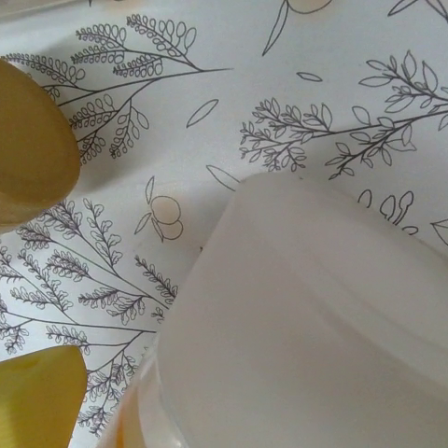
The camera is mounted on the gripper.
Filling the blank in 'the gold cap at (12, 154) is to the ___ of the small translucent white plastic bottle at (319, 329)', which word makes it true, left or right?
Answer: left
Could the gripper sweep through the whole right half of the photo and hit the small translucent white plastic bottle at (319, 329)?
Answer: yes
